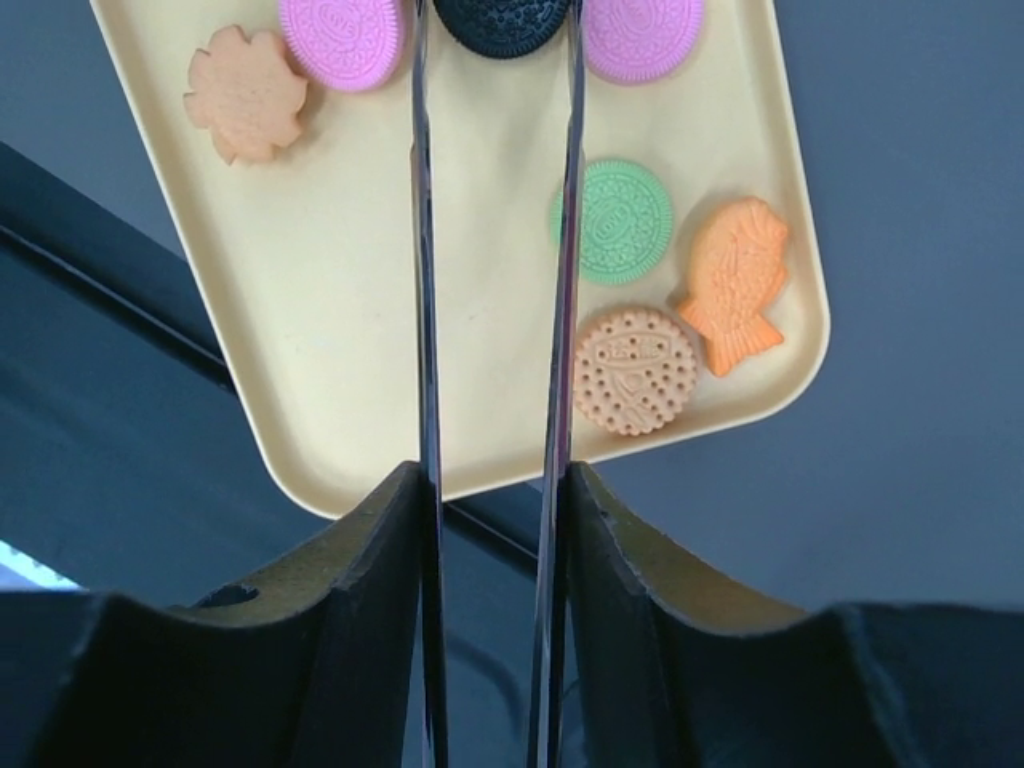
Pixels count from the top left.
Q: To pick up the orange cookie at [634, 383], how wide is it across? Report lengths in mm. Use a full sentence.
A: The physical width of the orange cookie at [634, 383] comes out to 44 millimetres.
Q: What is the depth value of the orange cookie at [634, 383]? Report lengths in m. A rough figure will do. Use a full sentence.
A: The camera sees the orange cookie at [634, 383] at a depth of 0.23 metres.
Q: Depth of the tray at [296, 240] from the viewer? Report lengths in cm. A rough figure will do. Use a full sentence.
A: From the lens, the tray at [296, 240] is about 24 centimetres away.
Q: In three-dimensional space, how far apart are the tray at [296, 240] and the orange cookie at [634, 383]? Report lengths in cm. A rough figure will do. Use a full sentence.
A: The Euclidean distance from the tray at [296, 240] to the orange cookie at [634, 383] measures 14 centimetres.
